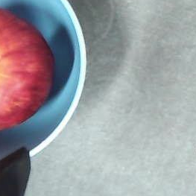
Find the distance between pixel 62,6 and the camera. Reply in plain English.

Roughly 19.2 centimeters from the viewpoint.

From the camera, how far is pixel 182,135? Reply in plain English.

That's 24.0 centimeters.

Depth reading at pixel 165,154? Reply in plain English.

24.1 centimeters, roughly.

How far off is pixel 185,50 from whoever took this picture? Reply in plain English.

23.7 centimeters from the camera.

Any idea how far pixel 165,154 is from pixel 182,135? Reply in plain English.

It comes to 1.9 centimeters.

